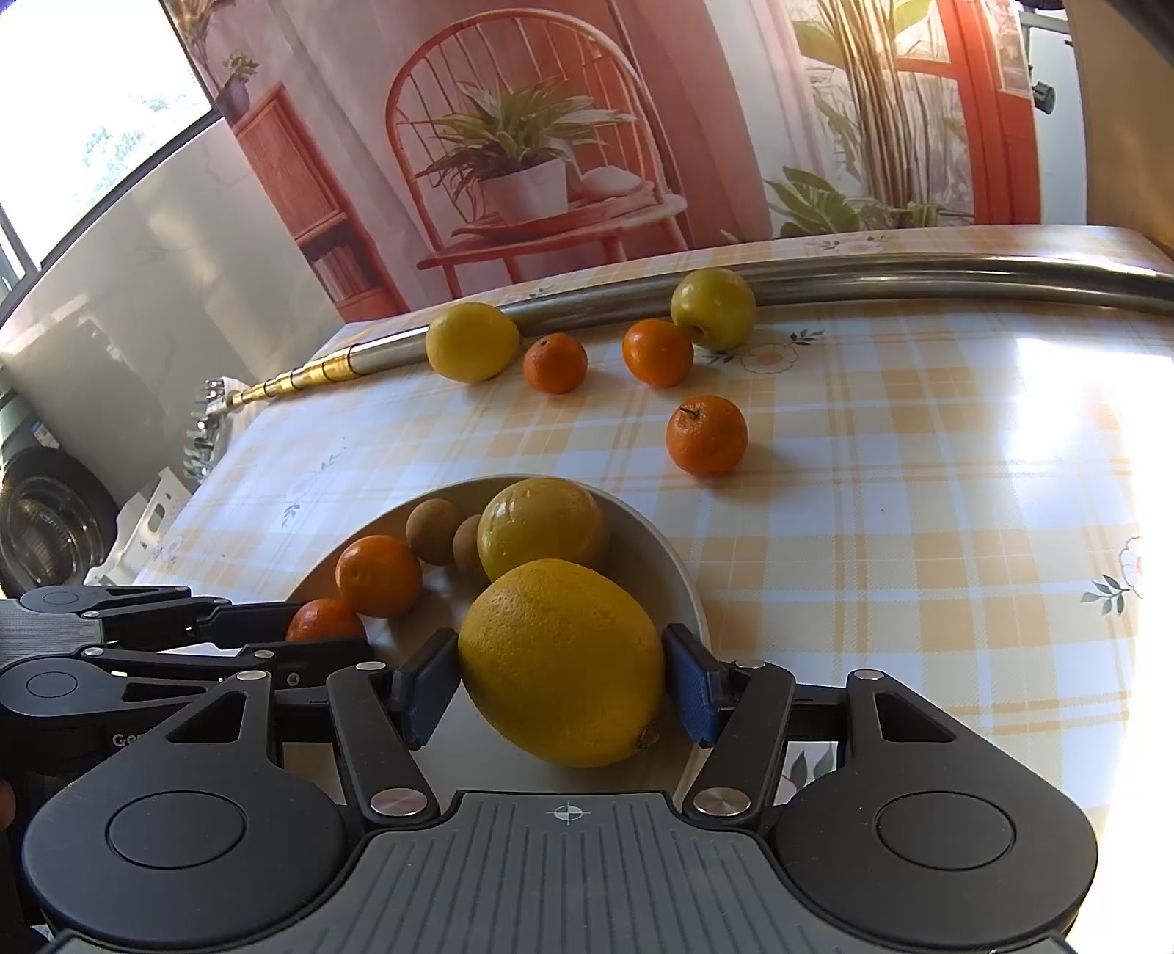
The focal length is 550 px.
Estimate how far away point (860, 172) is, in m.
0.51
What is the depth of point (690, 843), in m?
0.05
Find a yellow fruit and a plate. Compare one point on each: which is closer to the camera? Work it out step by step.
Yellow fruit: pixel (560, 654), depth ≈ 11.5 cm
Plate: pixel (467, 753), depth ≈ 17.5 cm
Depths: 11.5 < 17.5
Closer to the camera: yellow fruit
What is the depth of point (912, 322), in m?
0.25
